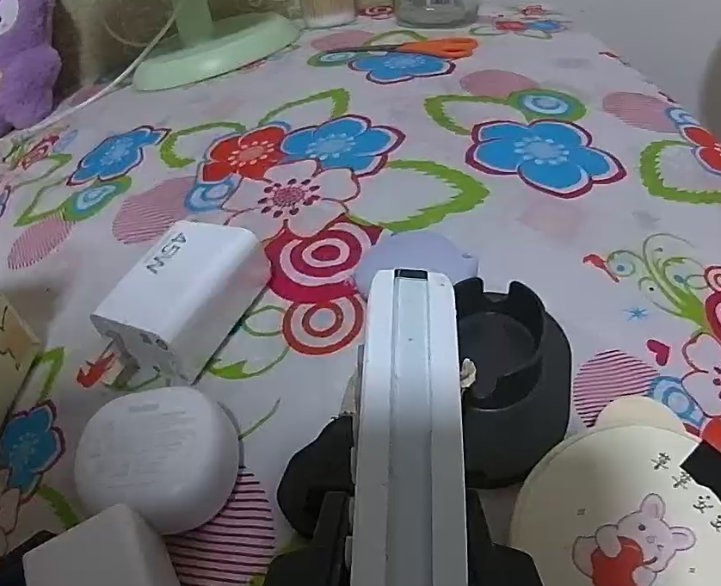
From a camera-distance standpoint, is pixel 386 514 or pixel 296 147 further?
pixel 296 147

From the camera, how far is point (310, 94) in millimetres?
358

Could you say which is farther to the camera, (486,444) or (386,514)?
(486,444)

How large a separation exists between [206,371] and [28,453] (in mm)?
80

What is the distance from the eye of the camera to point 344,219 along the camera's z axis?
0.235 m

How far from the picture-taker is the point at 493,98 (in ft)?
1.031

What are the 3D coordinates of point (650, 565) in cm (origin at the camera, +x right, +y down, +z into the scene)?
(7.0, 6.4, 10.2)

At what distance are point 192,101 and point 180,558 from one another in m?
0.366

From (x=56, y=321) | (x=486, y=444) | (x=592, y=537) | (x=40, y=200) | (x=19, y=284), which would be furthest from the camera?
(x=40, y=200)

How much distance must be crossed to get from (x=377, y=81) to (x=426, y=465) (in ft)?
1.059

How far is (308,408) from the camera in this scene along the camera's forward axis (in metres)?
0.164

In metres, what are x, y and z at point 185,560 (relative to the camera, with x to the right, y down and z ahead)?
(-0.051, 0.074, 0.131)

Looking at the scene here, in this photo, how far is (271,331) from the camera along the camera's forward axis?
19.2 cm

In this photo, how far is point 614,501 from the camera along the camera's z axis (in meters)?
0.116

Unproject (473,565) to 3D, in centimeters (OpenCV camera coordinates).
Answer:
(1.9, 4.7, 8.2)

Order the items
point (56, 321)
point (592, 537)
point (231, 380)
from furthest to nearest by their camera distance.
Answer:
point (56, 321) > point (231, 380) > point (592, 537)

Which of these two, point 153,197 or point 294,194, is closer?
point 294,194

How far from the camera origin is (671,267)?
0.611 ft

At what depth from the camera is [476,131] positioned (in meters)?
0.281

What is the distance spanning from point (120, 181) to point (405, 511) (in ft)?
0.993

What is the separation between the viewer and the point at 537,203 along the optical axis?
22.6 centimetres

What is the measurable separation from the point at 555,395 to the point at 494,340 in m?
0.025

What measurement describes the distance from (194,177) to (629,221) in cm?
23.0
